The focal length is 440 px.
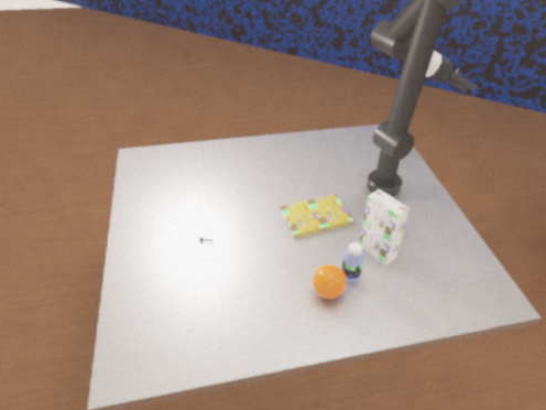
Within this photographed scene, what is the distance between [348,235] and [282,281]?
0.24m

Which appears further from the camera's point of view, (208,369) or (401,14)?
(401,14)

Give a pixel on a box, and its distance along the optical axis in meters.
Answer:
(383, 226), 1.024 meters

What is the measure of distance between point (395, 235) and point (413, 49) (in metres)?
0.45

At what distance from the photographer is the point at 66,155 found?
2.70 m

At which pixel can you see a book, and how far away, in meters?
(315,215), 1.201 meters

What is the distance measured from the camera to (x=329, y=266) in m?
0.99

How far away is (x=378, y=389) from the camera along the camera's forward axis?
1.59m

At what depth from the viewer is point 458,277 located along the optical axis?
1050mm

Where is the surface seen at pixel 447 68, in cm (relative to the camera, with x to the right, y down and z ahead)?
(48.4, -37.7, 119.3)

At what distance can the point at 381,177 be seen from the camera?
1260 millimetres

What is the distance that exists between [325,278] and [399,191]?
451 millimetres

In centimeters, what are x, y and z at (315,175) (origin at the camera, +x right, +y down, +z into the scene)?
(13.2, -9.0, 135.7)

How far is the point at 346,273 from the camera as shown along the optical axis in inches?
40.48

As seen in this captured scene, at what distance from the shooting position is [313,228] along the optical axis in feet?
3.81

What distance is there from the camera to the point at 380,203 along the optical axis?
1.00m

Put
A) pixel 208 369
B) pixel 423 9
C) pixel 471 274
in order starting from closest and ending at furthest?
pixel 208 369 < pixel 423 9 < pixel 471 274

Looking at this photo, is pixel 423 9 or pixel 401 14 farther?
pixel 401 14

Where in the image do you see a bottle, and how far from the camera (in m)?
(352,262), 0.996 m

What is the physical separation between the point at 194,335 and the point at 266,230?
349 millimetres
